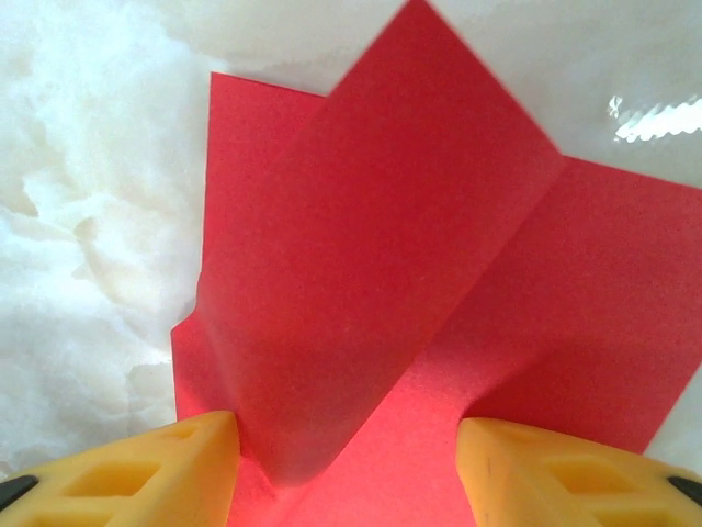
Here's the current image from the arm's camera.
The distance between the lens and the spot at 212,272 is 9.1 cm.
The spot at 242,340 lies at roughly 9.0 cm from the camera.
In this image, the depth of the spot at 562,201 is roughly 6.9 cm.
From the spot at 242,340 to the spot at 394,34 it is 6.4 cm.
